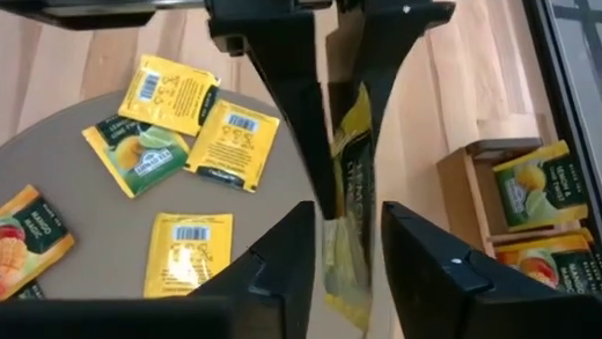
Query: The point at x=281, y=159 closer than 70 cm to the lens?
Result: Yes
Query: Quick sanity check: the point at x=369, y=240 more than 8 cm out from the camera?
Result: Yes
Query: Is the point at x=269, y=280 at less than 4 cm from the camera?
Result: No
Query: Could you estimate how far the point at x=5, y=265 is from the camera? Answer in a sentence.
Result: The point at x=5, y=265 appears at a camera distance of 29.5 cm.
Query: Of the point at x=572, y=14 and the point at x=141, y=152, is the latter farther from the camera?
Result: No
